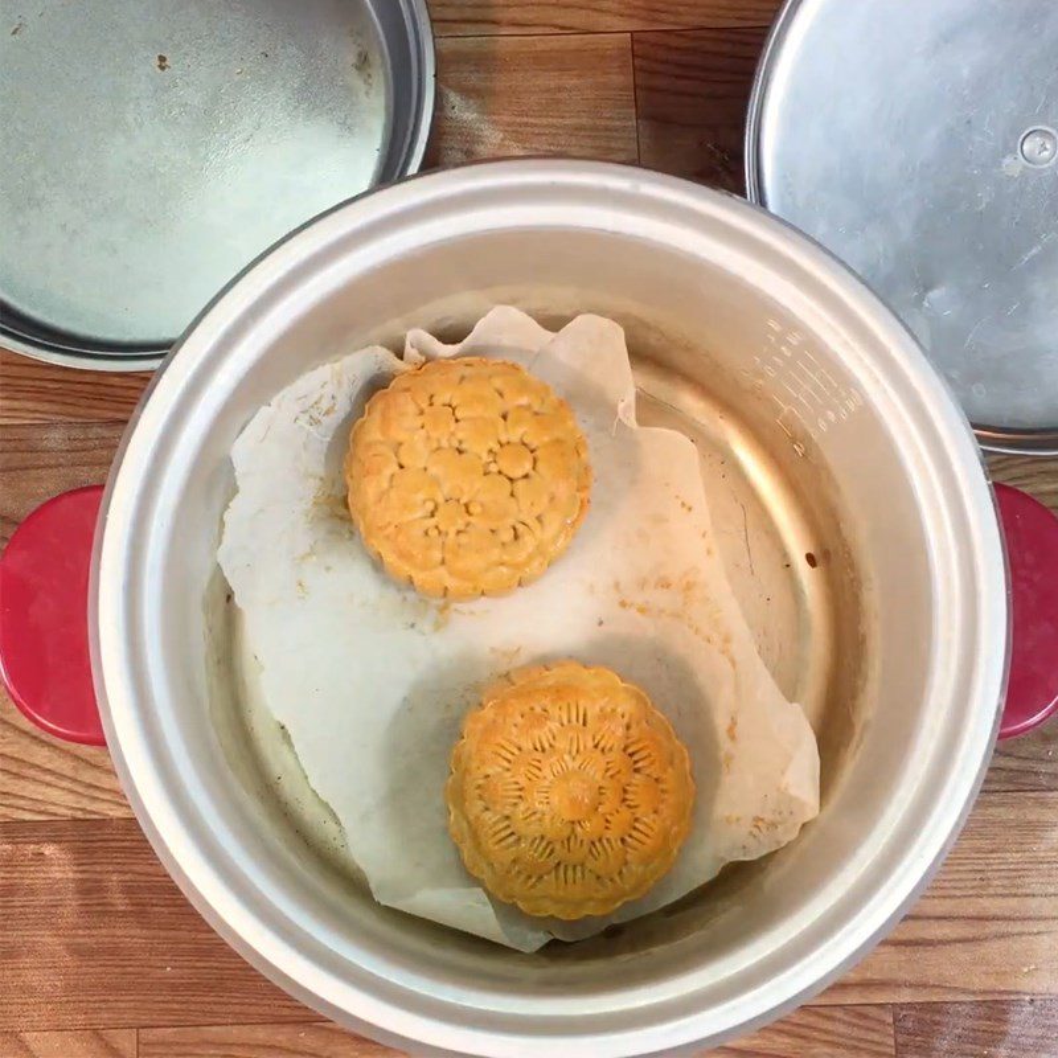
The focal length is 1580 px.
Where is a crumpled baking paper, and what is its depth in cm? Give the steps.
Position in the image: (441, 657)
Opposite edges: (234, 467), (816, 811)
Apparent size = √((816 − 234)² + (811 − 467)²) = 676 px
True size ≈ 20.6 cm
Depth = focal length × true size / apparent size = 1580 × 20.6 / 676 = 48.1 cm
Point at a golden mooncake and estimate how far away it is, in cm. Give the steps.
Position in the image: (568, 791)
Opposite edges: (546, 667), (589, 913)
Apparent size = √((589 − 546)² + (913 − 667)²) = 250 px
True size ≈ 7.1 cm
Depth = focal length × true size / apparent size = 1580 × 7.1 / 250 = 44.9 cm
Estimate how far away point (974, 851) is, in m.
0.500
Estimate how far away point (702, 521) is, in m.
0.492
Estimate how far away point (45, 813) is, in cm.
49.7
